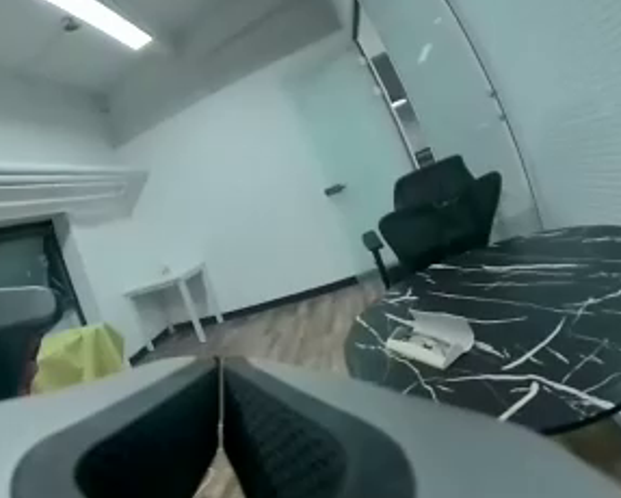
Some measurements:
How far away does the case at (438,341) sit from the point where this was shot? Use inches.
26.1 in.
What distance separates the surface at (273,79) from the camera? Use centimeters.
Close to 320.0 cm.
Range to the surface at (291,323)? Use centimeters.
311.3 cm, roughly.
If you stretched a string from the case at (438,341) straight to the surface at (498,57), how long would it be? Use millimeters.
My estimate is 976 mm.
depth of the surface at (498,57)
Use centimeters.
The depth is 100.1 cm.
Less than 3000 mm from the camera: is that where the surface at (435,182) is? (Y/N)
Y
